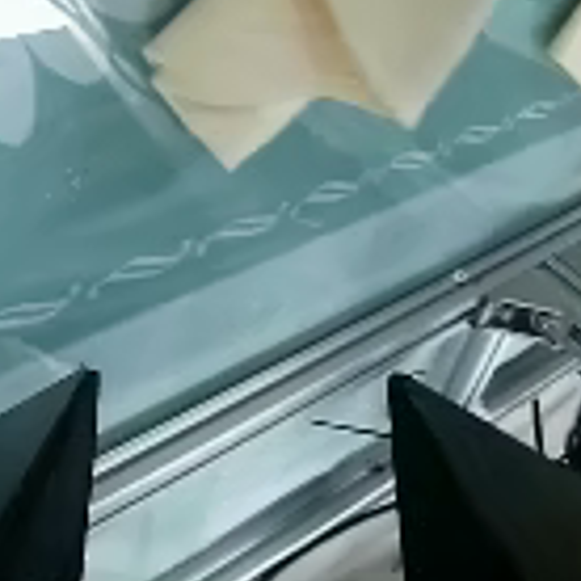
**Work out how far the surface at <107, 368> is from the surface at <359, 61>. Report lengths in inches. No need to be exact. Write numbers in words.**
four inches

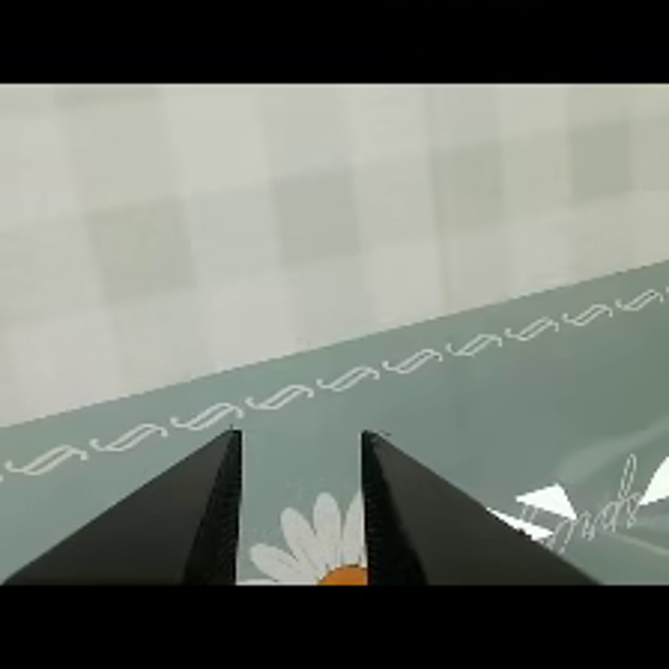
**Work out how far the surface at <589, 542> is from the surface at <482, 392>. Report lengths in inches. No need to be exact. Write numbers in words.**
five inches

